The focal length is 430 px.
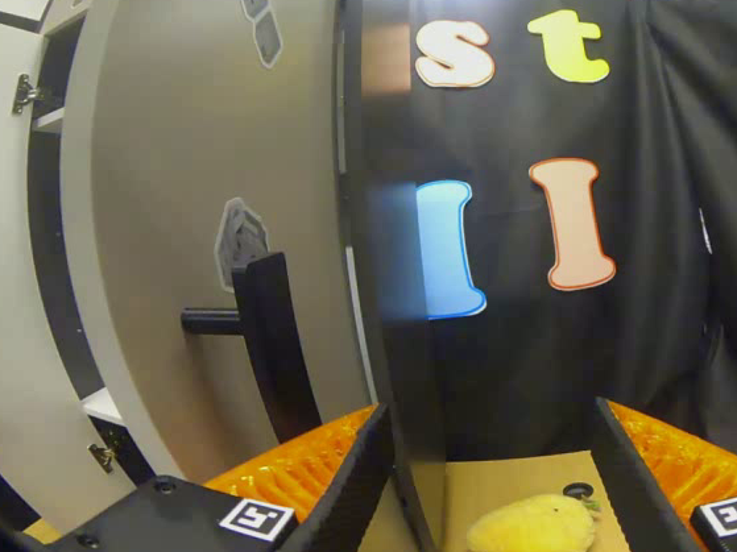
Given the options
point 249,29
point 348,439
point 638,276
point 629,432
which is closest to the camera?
point 629,432

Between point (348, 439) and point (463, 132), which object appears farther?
point (463, 132)

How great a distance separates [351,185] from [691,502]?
0.975 ft

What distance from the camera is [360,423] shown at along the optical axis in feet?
0.471

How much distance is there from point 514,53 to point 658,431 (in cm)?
103.3

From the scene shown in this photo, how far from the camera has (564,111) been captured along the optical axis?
31.89 inches

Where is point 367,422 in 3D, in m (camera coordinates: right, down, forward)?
(-0.003, 0.059, 0.144)

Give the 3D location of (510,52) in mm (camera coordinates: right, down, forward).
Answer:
(315, -619, 845)

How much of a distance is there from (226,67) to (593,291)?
0.838 m

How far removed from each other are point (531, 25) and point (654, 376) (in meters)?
1.050

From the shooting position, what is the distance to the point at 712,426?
2.127 ft

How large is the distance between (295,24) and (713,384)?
1018mm

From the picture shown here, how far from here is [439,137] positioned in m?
0.832

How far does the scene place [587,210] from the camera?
2.584 feet

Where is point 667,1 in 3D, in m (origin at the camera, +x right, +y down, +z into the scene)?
(0.719, -0.814, 0.658)

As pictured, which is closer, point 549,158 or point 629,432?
point 629,432

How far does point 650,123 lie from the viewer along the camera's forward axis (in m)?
0.765

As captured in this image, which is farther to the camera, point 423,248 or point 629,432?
point 423,248

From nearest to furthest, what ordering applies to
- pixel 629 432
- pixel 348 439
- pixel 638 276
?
pixel 629 432 < pixel 348 439 < pixel 638 276

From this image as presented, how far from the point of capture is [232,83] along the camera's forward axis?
168 mm

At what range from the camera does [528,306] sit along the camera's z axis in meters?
0.804

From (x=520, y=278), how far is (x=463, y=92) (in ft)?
1.593

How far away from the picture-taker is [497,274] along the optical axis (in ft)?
2.655
